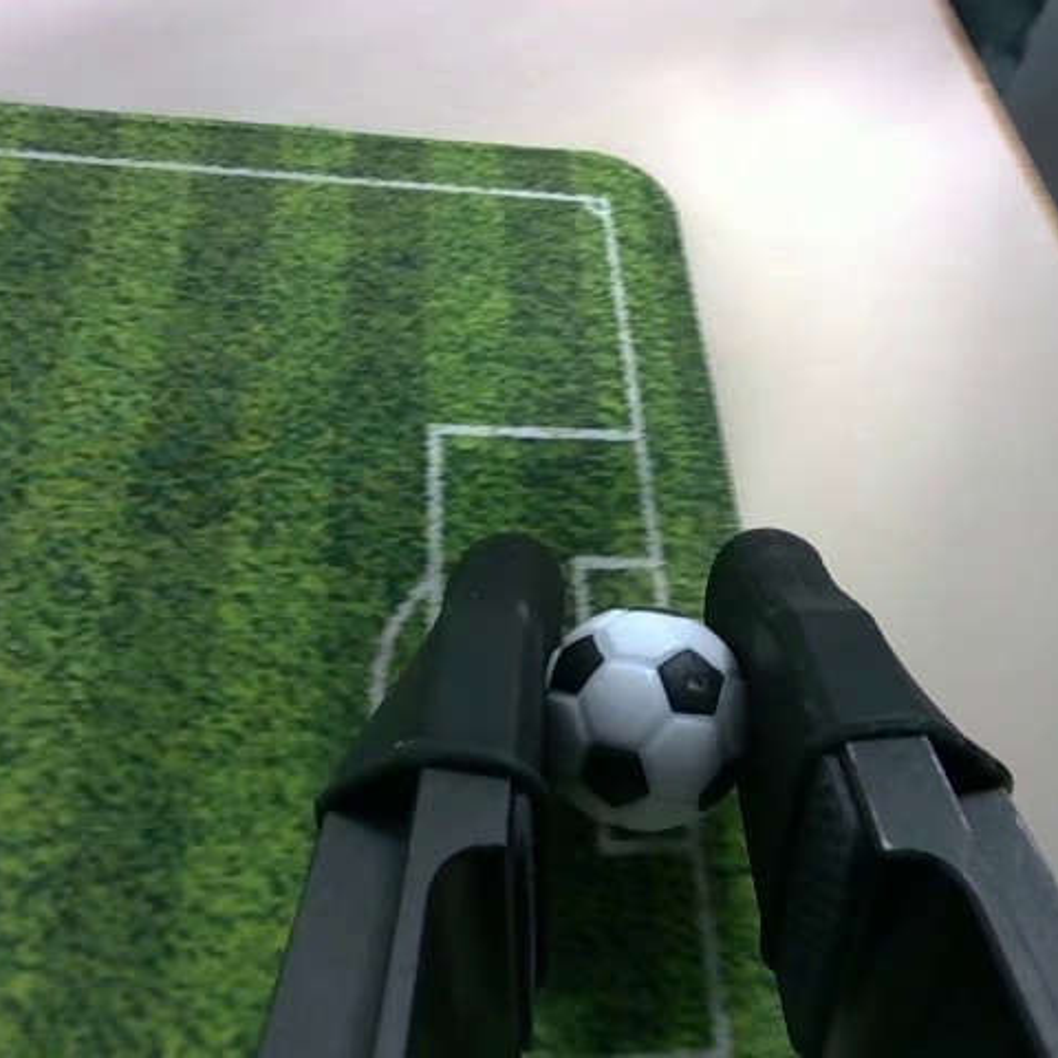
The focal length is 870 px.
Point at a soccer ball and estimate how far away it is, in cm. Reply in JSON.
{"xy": [644, 704], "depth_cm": 7.9}
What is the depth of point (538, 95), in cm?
16.2
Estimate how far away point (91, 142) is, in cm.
13.6
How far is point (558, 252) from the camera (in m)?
0.139
